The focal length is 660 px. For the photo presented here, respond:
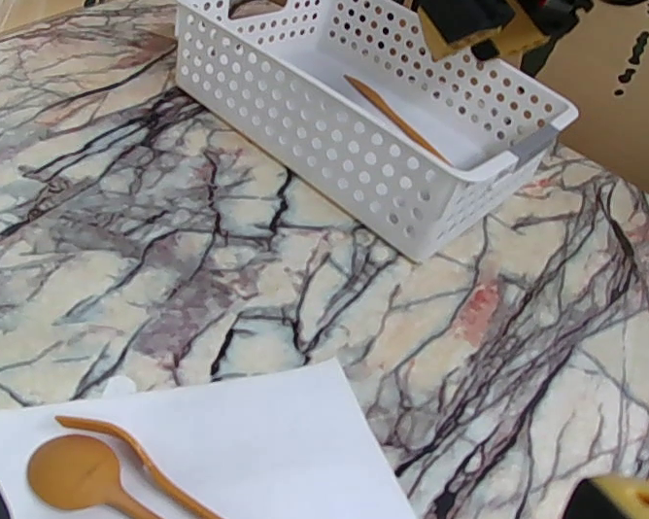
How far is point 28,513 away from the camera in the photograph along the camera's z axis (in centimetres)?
24.9

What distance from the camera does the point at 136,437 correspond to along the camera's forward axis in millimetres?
295

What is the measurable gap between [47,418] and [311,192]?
0.840ft

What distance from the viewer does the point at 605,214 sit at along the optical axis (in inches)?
22.05

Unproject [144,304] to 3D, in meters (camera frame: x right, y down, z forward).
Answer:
(-0.101, 0.026, 0.358)

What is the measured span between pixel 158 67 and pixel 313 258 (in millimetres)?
259

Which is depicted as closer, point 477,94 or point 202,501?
point 202,501

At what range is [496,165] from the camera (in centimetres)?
40.3

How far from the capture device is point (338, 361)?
0.36 m

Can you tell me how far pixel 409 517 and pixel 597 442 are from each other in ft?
0.46

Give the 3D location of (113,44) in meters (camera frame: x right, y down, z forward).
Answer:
(-0.200, -0.202, 0.571)

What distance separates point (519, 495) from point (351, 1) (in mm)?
488

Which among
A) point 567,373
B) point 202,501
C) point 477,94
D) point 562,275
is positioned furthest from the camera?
point 477,94

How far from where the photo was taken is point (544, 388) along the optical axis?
1.259 feet

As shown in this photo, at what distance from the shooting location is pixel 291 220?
444mm

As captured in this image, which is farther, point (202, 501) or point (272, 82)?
point (272, 82)

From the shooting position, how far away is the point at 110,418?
0.975ft

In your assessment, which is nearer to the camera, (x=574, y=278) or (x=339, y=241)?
(x=339, y=241)

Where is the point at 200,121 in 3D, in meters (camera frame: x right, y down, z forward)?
(-0.099, -0.110, 0.507)

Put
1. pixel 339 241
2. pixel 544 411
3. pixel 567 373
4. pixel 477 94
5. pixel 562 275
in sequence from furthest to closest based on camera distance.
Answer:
pixel 477 94, pixel 562 275, pixel 339 241, pixel 567 373, pixel 544 411

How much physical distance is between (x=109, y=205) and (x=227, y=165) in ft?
0.33

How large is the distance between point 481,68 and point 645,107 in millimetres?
231

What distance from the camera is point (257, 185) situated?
1.524 feet
